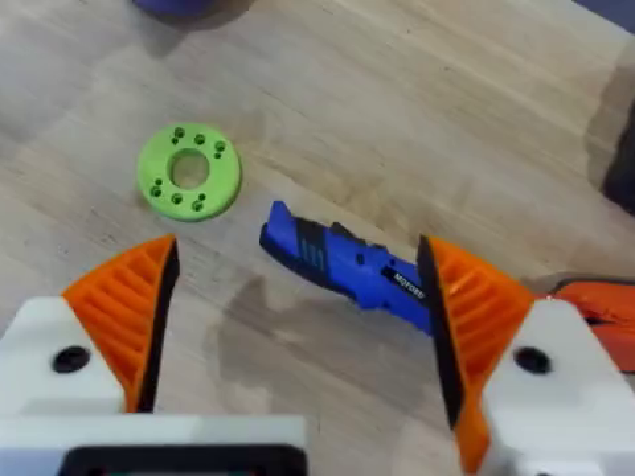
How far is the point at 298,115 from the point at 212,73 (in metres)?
0.091

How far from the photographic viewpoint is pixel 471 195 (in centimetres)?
46.5

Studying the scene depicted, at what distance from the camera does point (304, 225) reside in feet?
1.345

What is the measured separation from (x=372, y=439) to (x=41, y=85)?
0.438m

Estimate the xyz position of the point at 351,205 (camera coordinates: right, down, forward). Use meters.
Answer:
(0.031, -0.030, 0.451)

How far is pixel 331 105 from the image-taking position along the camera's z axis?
1.517ft

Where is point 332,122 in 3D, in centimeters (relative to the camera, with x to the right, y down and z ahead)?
(1.4, -11.1, 46.0)

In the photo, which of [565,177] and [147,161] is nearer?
[147,161]

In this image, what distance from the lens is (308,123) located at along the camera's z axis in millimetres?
458

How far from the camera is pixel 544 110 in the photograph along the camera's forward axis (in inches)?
19.11

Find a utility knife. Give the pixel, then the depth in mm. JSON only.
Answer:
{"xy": [344, 266], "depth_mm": 404}

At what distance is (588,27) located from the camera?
503 mm

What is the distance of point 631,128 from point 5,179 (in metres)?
0.581

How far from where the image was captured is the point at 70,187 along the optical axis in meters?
0.425

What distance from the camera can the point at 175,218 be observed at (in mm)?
426

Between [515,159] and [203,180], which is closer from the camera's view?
[203,180]

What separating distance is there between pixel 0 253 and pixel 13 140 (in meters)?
0.102

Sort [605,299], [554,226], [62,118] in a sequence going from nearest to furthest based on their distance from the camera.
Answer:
1. [605,299]
2. [62,118]
3. [554,226]
